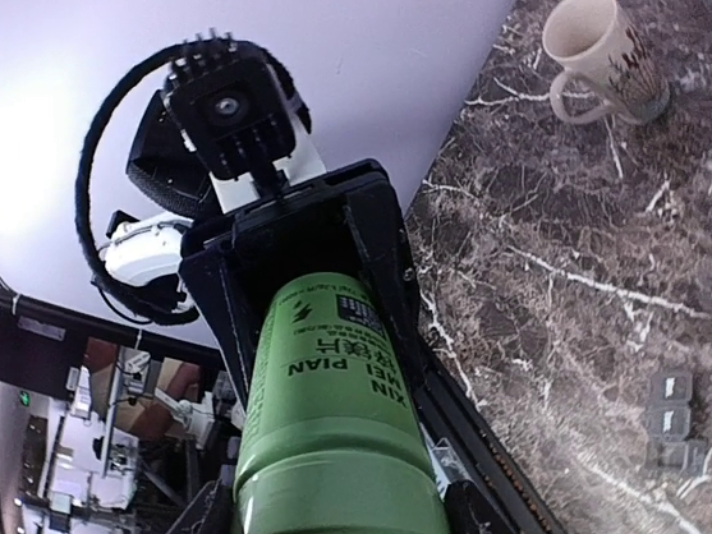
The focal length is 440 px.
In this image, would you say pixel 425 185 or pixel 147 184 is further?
pixel 425 185

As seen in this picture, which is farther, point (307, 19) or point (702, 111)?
point (307, 19)

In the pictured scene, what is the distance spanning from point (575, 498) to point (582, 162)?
1.225 ft

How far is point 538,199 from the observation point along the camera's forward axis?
51.7cm

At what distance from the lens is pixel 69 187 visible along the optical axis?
24.02 inches

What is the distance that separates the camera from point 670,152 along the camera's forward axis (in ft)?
1.200

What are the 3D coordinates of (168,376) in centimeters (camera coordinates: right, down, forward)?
(-69.7, 40.4, 148.9)

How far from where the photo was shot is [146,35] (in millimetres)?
553

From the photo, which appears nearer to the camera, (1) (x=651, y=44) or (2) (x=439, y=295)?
(1) (x=651, y=44)

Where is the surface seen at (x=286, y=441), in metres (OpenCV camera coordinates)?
(-0.014, 0.035, 0.083)

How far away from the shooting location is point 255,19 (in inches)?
23.51

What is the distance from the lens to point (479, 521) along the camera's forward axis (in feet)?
0.238

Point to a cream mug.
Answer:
(600, 51)

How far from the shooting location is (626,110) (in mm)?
388

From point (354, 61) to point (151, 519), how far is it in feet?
11.870

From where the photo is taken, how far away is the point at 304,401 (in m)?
0.094

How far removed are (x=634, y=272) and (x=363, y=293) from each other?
0.352 meters

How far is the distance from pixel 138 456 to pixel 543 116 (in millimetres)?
3623
